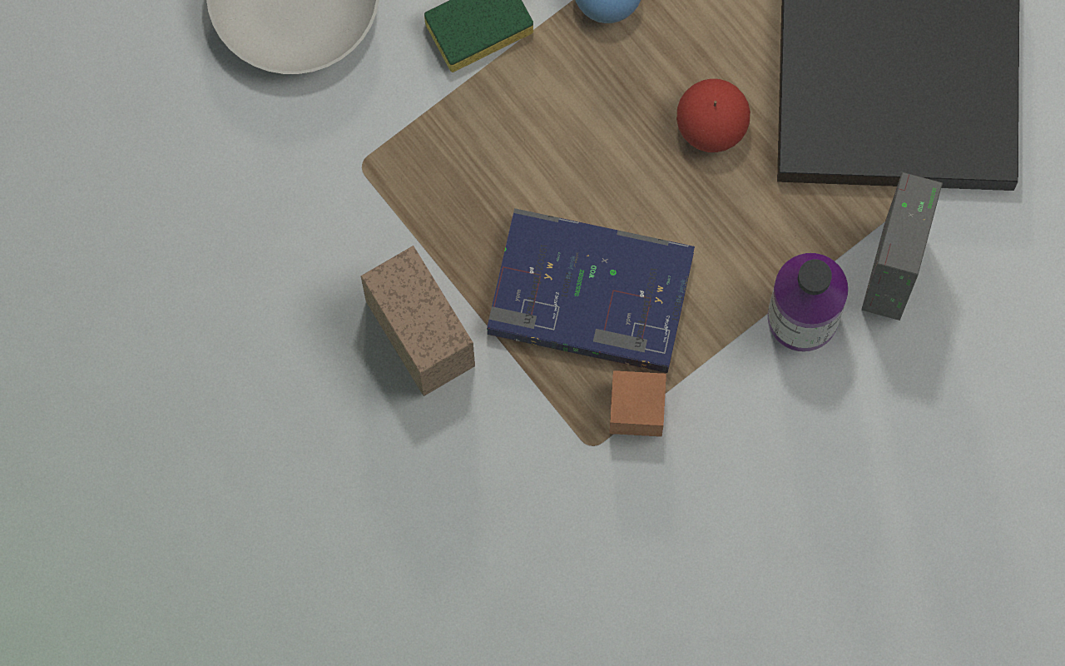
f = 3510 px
| the box at (902, 246) depth (from camera) | 3.16m |
| the block at (637, 403) depth (from camera) | 3.25m |
| the book at (591, 290) depth (from camera) | 3.30m |
| the point at (693, 87) depth (from camera) | 3.32m |
